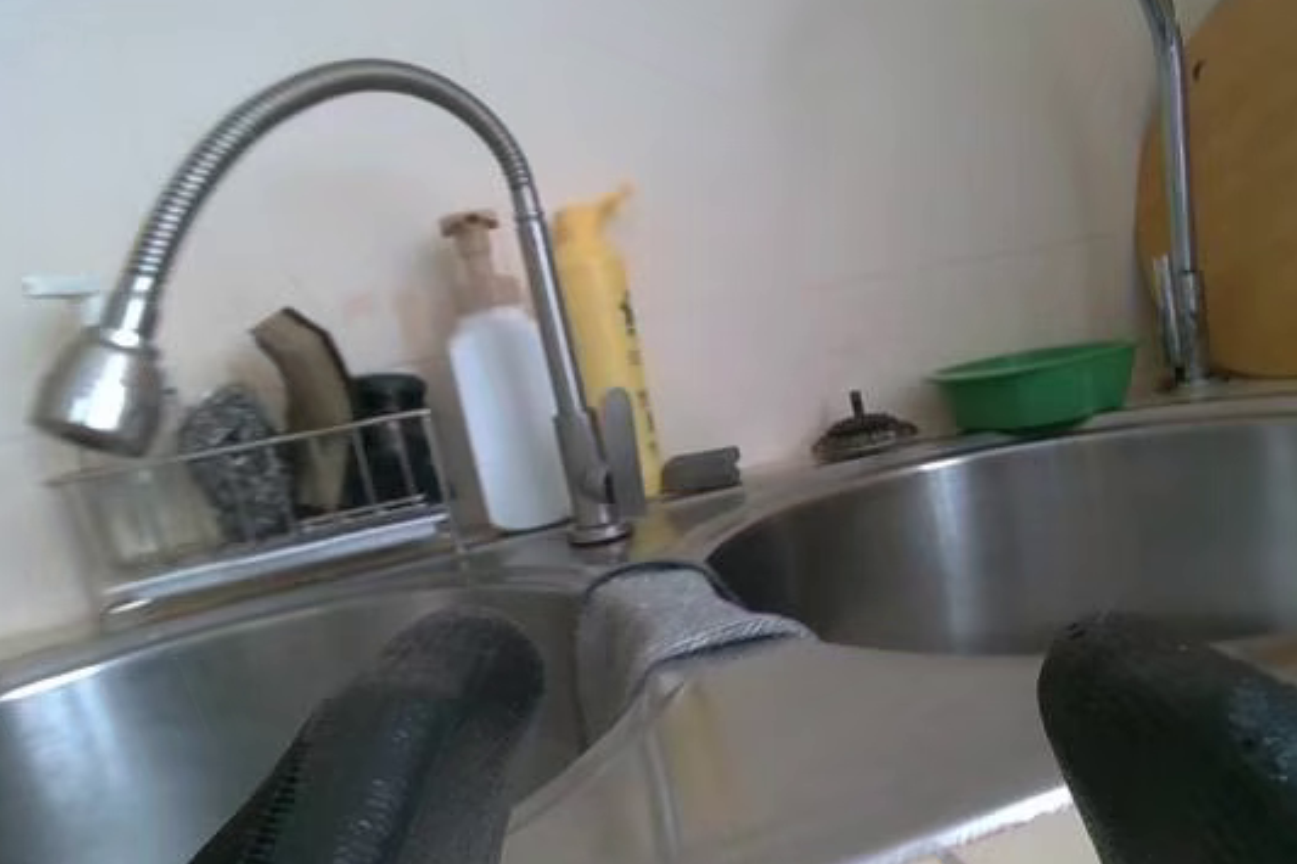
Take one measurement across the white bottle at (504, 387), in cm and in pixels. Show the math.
Actual size ≈ 18.7 cm
Opposite edges: (462, 215), (538, 527)
Apparent size = √((538 - 462)² + (527 - 215)²) = 321 px
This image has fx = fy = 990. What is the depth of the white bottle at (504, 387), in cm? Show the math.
Depth = focal length × actual size / apparent size = 990 × 18.7 / 321 = 57.7 cm
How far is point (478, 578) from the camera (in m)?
0.534
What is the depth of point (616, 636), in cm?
40.0
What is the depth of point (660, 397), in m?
0.665
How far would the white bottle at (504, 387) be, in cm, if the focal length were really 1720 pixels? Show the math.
Depth = focal length × actual size / apparent size = 1720 × 18.7 / 321 = 100.2 cm
